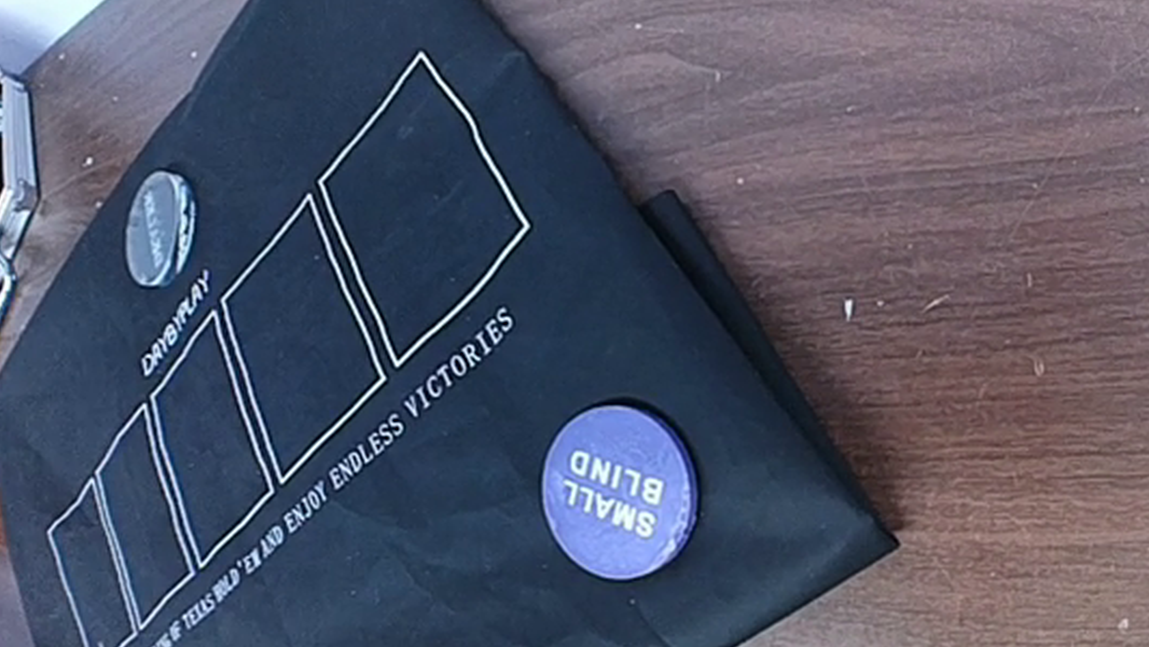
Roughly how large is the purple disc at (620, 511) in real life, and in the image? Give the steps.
True span ≈ 4.6 cm
Opposite edges: (620, 406), (620, 579)
Span in pixels = 579 - 406 = 173 px
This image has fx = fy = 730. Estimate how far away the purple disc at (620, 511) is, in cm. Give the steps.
Depth = focal length × true span / span in pixels = 730 × 4.6 / 173 = 19.4 cm
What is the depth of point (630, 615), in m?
0.185
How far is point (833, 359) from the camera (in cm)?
18.9
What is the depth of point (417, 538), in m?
0.224
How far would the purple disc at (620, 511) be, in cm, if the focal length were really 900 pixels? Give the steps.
Depth = focal length × true span / span in pixels = 900 × 4.6 / 173 = 23.9 cm
